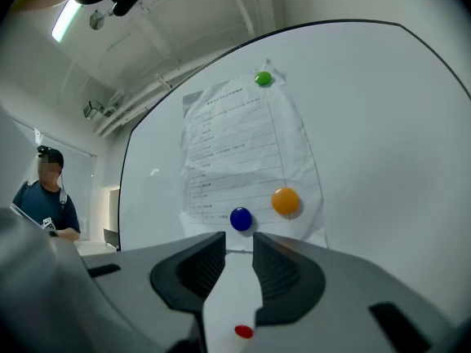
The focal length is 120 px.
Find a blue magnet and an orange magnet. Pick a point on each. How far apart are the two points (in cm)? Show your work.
Blue magnet: at (241, 218), depth ≈ 14.4 cm
Orange magnet: at (285, 200), depth ≈ 12.7 cm
Offset across the image ≈ 5.4 cm
Depth offset = 14.4 - 12.7 = 1.7 cm
Straight-line distance = √(offset across the image² + depth offset²) = √(5.4² + 1.7²) = 5.7 cm
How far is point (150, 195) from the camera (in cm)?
26.9
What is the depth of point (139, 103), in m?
1.364
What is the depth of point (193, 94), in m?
0.230
